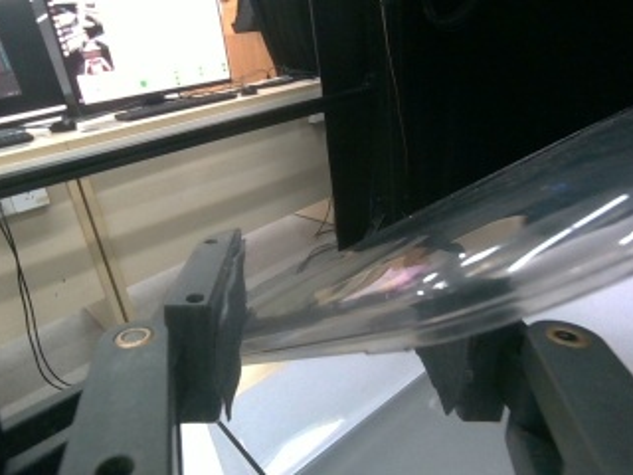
How far does the camera sit from pixel x=95, y=280? Use m. No need to be exact.
Answer:
1.3
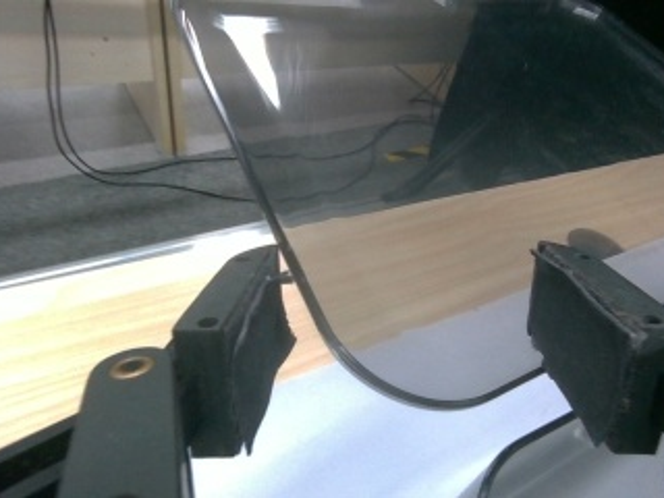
How far does the camera sit from pixel x=67, y=121? Use m. No need to be exact.
Answer:
1.4
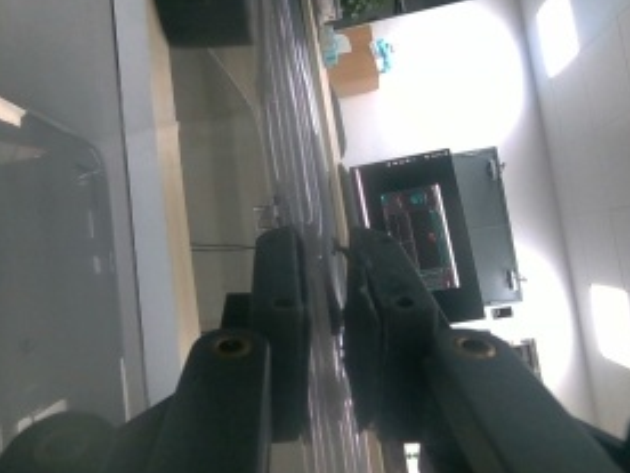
How far does the camera sit from pixel x=316, y=142? Use m. No need to be exact.
Answer:
0.1
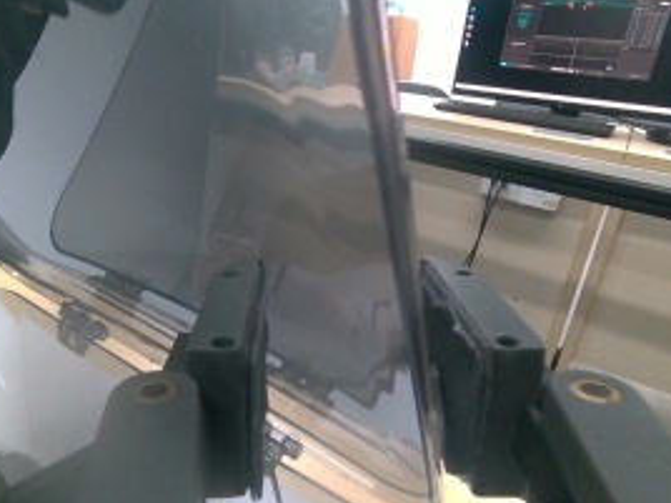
How far does the camera sit from pixel x=602, y=351? Use m. No need to be exact.
Answer:
1.3
